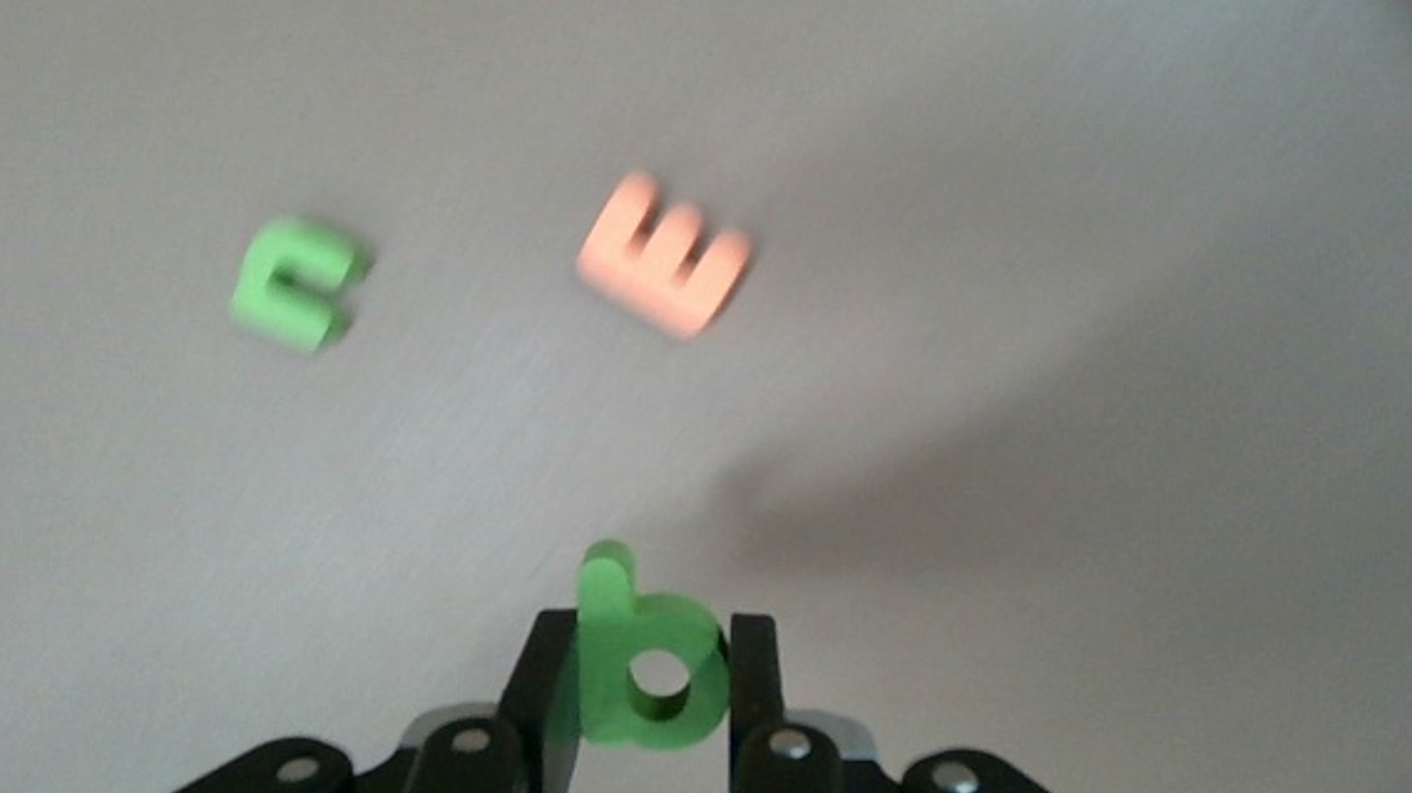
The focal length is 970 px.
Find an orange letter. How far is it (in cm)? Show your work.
Location: (642, 262)
Edge pixels: (600, 219), (728, 297)
Span in pixels = sqrt((728 - 600)**2 + (297 - 219)**2) = 150 px
Physical span ~ 3.2 cm
Depth = focal length * physical span / span in pixels = 970 * 3.2 / 150 = 20.7 cm
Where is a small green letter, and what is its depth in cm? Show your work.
Location: (625, 622)
Edge pixels: (580, 646), (724, 646)
Span in pixels = 724 - 580 = 144 px
Physical span ~ 2.3 cm
Depth = focal length * physical span / span in pixels = 970 * 2.3 / 144 = 15.5 cm
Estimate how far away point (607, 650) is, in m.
0.153
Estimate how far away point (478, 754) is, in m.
0.115
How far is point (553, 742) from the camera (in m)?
0.134
